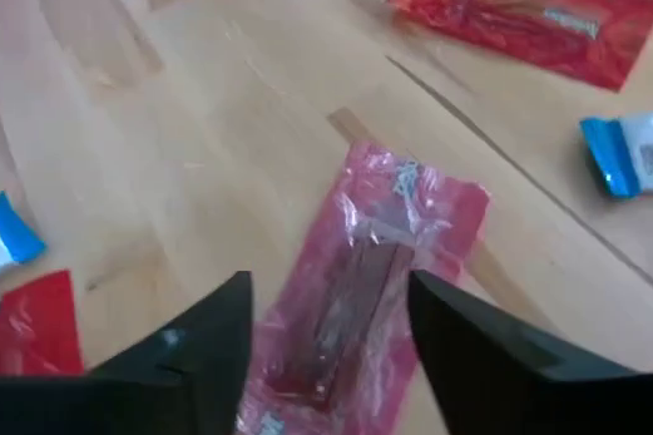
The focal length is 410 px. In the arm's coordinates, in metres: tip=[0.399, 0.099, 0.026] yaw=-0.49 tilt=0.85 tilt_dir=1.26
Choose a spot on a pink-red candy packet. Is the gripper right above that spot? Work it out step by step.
Pink-red candy packet: at (370, 291)
Where the gripper would land: (353, 323)
Offset right in the picture: about 0.007 m
Offset up in the picture: about 0.010 m
Picture right, in the arm's axes = (cos(yaw), sin(yaw)) = (cos(-0.49), sin(-0.49)) = (0.882, -0.471)
Picture up, in the arm's axes = (-sin(yaw), cos(yaw)) = (0.471, 0.882)
Move = offset right * picture right + offset up * picture up = 0.007 * (0.882, -0.471) + 0.010 * (0.471, 0.882) = (0.011, 0.006) m
Target = tip + move = (0.399, 0.099) + (0.011, 0.006) = (0.410, 0.105) m
Length of the move = sqrt(0.011^2 + 0.006^2) = 0.013 m
Lined up (within 0.02 m)? 0.013 < 0.02, so yes
